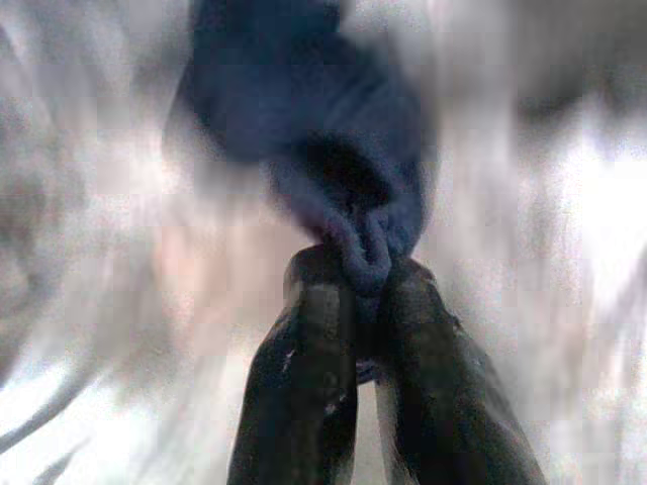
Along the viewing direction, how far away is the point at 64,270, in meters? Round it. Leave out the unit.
1.04
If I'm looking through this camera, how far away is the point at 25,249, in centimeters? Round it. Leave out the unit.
106
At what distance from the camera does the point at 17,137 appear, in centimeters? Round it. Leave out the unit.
96
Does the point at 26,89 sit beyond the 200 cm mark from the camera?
No
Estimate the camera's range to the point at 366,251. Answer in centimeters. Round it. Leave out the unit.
8
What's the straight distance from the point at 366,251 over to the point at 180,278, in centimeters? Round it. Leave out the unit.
93
